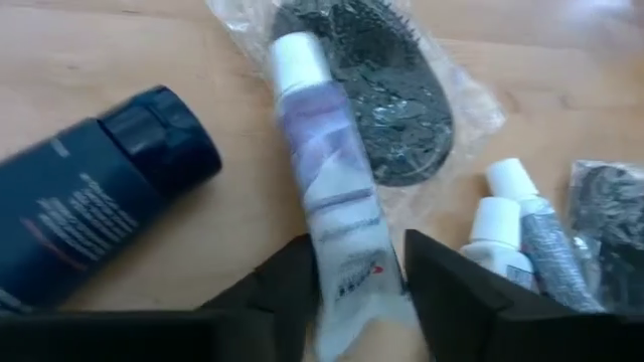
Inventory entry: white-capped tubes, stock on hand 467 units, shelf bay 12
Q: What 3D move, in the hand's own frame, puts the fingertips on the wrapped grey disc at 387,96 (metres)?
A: 0.011 right, 0.046 up and 0.016 forward
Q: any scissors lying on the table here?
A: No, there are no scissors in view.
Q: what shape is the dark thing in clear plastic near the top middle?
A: Rounded oval
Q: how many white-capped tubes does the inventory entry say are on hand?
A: 467 units
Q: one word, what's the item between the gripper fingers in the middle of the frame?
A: Tube
